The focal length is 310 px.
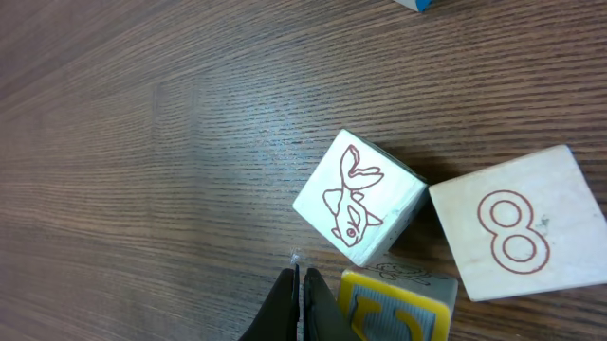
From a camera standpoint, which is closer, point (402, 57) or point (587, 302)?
point (587, 302)

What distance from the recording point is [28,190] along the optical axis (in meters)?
0.271

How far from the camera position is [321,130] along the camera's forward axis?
129 mm

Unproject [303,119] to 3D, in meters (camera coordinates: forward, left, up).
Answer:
(0.133, -0.002, 0.022)

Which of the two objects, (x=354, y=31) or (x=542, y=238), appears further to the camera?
(x=354, y=31)

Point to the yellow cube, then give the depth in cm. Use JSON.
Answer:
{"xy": [398, 302], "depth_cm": 8.0}

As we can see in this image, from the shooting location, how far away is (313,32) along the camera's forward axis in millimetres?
134

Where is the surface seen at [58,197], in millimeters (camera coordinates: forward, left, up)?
(243, 193, -22)

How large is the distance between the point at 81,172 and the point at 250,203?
16.3cm

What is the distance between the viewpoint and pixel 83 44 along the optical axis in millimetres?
238

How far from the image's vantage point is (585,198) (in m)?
0.063

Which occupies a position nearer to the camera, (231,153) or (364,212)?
(364,212)

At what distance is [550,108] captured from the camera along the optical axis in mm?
91

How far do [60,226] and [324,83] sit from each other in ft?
0.787

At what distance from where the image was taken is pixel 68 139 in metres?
0.240

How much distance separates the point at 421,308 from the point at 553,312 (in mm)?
44

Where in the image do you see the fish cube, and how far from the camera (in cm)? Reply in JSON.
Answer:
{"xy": [359, 195], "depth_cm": 8.8}

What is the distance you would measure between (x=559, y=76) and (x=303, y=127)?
0.287 feet

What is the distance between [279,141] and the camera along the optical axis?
0.139 metres
